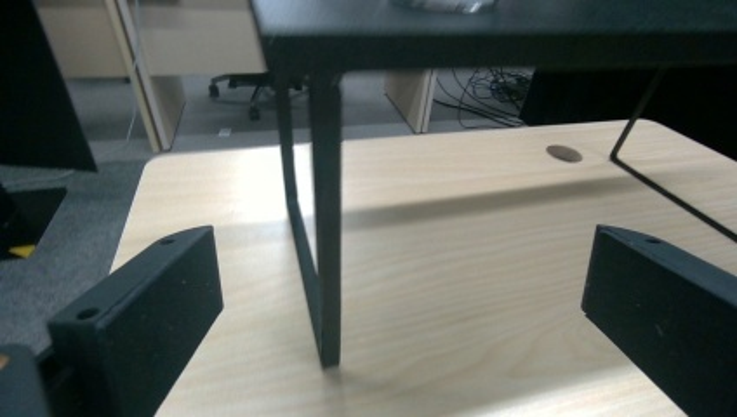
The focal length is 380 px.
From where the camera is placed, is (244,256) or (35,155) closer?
(244,256)

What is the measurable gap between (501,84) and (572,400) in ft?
6.70

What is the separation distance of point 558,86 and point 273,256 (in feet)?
4.94

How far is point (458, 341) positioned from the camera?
0.29 metres

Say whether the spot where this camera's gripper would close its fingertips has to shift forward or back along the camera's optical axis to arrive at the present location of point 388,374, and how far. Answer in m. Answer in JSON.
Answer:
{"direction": "forward", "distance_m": 0.155}

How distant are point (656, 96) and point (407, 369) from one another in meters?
1.55

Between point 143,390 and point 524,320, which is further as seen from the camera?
point 524,320

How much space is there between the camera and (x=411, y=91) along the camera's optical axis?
1768 millimetres

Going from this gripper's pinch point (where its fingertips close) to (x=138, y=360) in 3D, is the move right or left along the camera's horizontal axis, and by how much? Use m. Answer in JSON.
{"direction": "left", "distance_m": 0.048}

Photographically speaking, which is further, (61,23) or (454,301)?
(61,23)

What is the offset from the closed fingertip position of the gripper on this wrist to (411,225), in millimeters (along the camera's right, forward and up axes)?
(35, 283, -10)

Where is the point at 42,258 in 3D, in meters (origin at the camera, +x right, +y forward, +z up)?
(-0.909, 1.043, -0.138)

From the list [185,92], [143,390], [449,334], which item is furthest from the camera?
[185,92]

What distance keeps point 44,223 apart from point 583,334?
141.8 cm

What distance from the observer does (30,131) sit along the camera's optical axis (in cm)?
103.7

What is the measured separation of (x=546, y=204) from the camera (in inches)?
17.47

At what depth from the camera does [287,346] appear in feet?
0.92

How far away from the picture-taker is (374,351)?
282mm

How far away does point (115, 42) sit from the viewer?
3.878 feet

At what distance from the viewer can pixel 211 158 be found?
46.5cm

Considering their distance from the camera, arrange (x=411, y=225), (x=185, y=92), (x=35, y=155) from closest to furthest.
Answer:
(x=411, y=225) → (x=35, y=155) → (x=185, y=92)

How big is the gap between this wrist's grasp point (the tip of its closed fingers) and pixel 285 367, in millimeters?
198

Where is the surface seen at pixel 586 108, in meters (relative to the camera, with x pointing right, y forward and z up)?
(0.848, 1.460, 0.390)

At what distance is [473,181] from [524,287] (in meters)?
0.17

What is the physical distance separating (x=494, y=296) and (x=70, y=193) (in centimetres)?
146.5

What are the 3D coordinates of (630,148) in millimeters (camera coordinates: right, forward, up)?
(399, 572, 92)

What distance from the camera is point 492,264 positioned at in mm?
360
